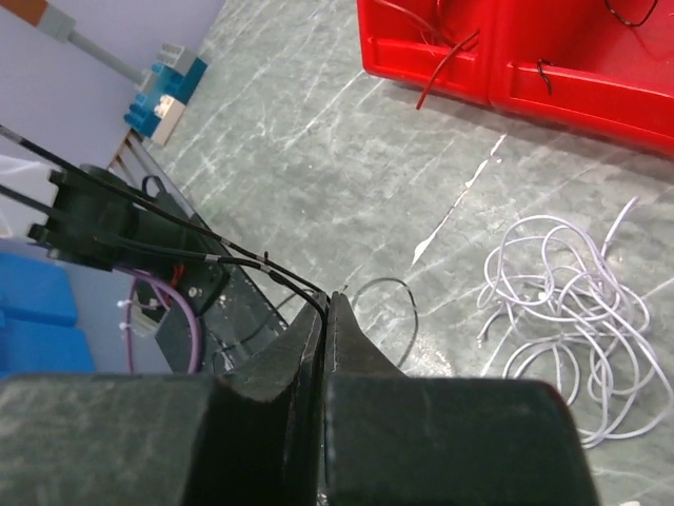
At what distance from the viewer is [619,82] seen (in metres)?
0.20

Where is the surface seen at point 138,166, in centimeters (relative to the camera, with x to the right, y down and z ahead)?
(-30.3, -12.5, 60.2)

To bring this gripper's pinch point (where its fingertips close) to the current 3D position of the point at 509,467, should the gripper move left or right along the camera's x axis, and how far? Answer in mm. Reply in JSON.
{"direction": "right", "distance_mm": 17}

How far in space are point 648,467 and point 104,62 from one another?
659mm

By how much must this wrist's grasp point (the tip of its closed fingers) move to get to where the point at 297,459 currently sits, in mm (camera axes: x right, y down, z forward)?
(-2, 12, -89)

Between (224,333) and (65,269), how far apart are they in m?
0.41

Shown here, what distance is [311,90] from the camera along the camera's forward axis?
0.42 m

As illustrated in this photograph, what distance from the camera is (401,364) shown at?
0.28 m

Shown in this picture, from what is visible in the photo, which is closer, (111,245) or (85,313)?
(111,245)

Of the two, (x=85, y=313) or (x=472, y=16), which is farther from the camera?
(x=85, y=313)

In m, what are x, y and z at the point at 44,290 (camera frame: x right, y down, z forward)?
(-0.414, 0.054, 0.562)

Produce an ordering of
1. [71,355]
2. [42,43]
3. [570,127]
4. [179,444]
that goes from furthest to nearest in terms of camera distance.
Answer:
1. [42,43]
2. [71,355]
3. [570,127]
4. [179,444]

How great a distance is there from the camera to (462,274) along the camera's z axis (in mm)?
270

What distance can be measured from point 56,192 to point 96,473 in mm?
396

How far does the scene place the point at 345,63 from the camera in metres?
0.40

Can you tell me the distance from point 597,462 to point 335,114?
12.81 inches

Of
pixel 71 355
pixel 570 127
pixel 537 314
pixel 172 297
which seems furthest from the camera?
pixel 71 355

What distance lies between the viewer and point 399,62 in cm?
30.7

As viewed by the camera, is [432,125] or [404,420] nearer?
[404,420]

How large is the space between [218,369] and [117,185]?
0.654 ft

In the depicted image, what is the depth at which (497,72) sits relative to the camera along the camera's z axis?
0.802 ft

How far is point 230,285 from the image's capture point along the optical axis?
40.2 centimetres

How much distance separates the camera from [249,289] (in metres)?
0.39

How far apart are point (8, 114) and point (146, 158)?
17.6 cm

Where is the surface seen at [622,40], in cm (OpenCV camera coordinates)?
(16.9, -12.8, 24.9)

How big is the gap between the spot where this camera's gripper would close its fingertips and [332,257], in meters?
0.19

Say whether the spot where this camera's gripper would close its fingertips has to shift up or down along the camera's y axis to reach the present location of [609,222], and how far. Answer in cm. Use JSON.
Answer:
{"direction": "up", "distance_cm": 3.4}
